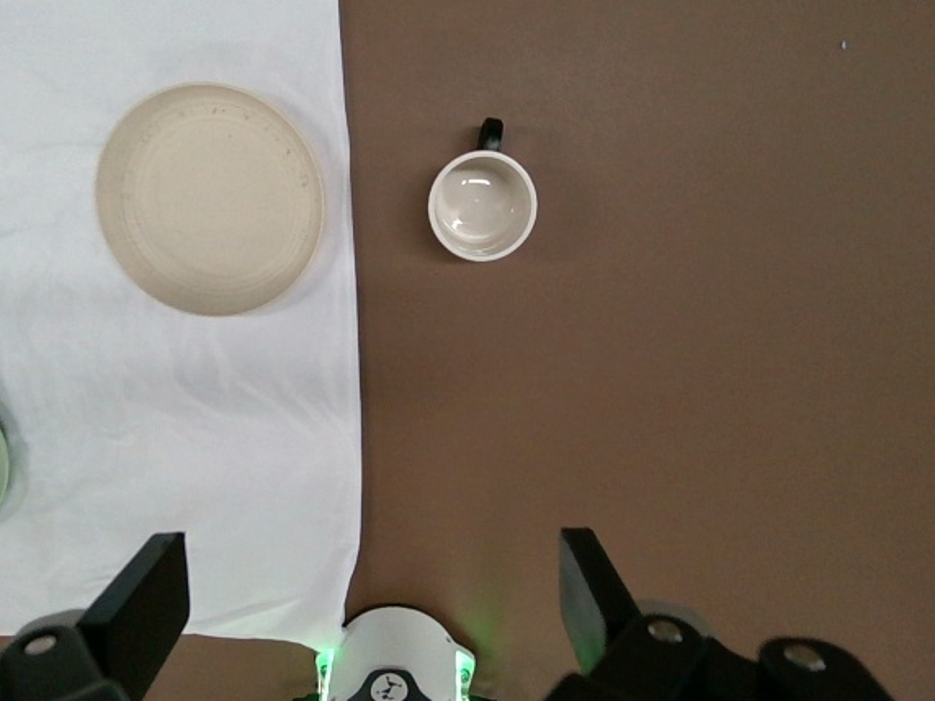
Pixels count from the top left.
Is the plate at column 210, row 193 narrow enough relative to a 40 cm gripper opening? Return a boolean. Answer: True
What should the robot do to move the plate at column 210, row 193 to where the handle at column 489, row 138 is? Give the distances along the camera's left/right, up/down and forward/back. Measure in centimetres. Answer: Right 27.7 cm, up 4.5 cm and back 4.0 cm
